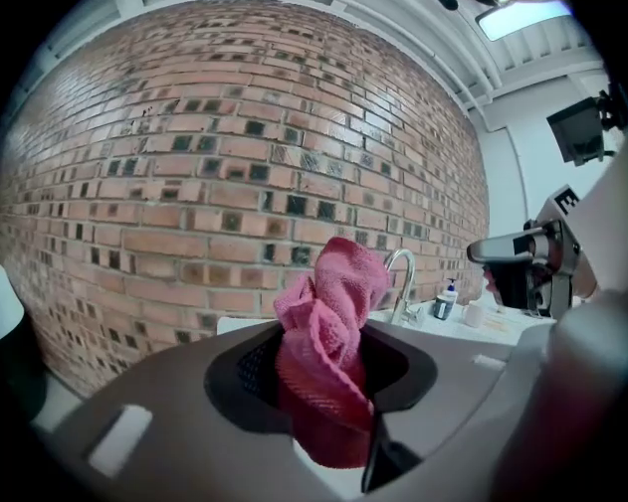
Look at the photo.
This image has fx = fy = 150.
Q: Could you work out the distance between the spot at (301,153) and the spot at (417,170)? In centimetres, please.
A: About 46.8 cm, straight-line.
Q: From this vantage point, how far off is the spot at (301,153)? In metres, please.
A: It's roughly 0.339 m from the lens.
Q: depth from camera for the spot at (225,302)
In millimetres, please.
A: Roughly 321 mm.
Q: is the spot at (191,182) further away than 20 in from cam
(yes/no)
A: no
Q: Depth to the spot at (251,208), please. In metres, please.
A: That's 0.319 m.
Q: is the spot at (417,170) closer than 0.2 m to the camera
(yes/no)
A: no
